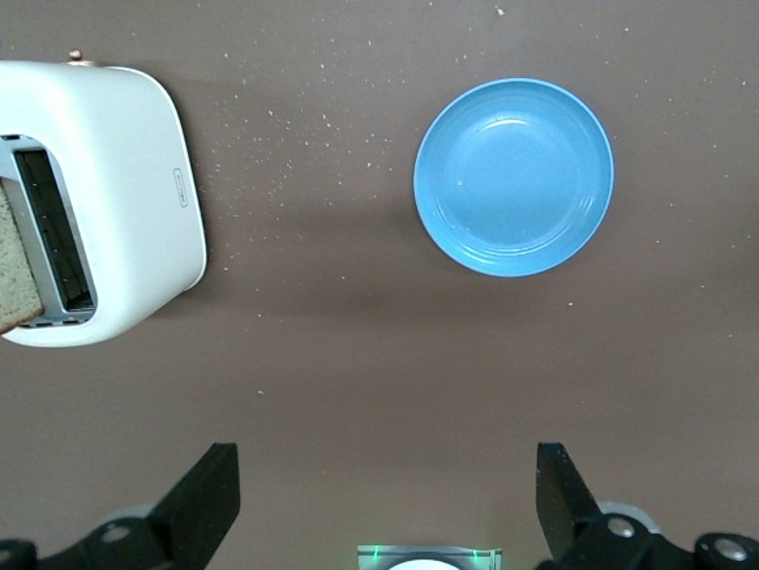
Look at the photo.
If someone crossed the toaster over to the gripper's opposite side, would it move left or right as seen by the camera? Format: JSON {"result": "right"}
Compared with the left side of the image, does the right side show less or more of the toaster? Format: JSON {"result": "less"}
